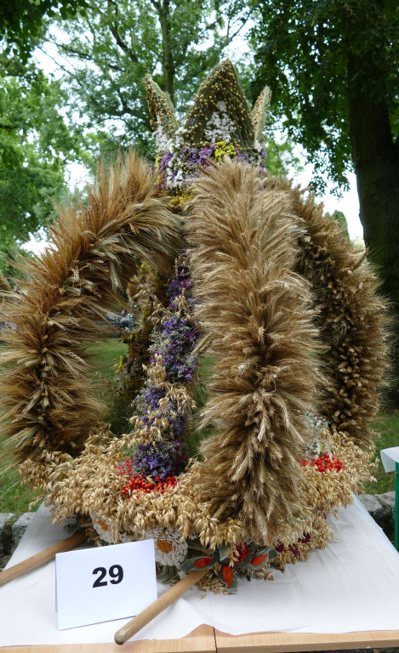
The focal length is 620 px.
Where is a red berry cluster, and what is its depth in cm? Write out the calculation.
Position in the image: (147, 485)
Opposite edges: (122, 487), (176, 481)
Span in the image = √((176 - 122)² + (487 - 481)²) = 54 px
True span ≈ 12.2 cm
Depth = focal length · true span / span in the image = 620 · 12.2 / 54 = 140.1 cm
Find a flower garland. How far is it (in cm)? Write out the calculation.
Position in the image: (164, 395)
Opposite edges: (147, 489), (186, 259)
Span in the image = √((186 - 147)² + (489 - 259)²) = 233 px
True span ≈ 54.8 cm
Depth = focal length · true span / span in the image = 620 · 54.8 / 233 = 145.8 cm
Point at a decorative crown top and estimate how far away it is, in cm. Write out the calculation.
Position in the image: (206, 127)
Opposite edges: (156, 149), (269, 98)
Span in the image = √((269 - 156)² + (149 - 98)²) = 124 px
True span ≈ 31.7 cm
Depth = focal length · true span / span in the image = 620 · 31.7 / 124 = 158.5 cm
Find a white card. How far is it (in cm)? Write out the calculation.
Position in the image: (105, 583)
Opposite edges: (57, 601), (154, 564)
Span in the image = √((154 - 57)² + (601 - 564)²) = 104 px
True span ≈ 21.0 cm
Depth = focal length · true span / span in the image = 620 · 21.0 / 104 = 125.2 cm
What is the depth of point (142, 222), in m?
1.506
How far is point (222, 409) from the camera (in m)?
1.240
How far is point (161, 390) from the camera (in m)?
1.475
